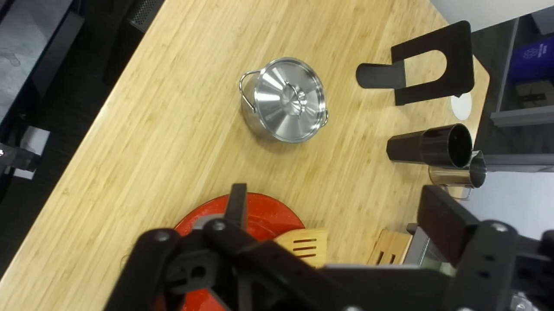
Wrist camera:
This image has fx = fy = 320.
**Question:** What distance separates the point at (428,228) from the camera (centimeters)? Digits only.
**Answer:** 15.3

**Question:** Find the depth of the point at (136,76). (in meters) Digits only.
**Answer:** 0.412

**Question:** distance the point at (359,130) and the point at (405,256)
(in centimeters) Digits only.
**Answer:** 25.4

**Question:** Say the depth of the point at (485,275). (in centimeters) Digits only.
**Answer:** 8.4

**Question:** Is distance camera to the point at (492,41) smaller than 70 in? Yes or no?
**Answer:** no

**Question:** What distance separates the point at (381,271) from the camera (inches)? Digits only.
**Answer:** 3.8

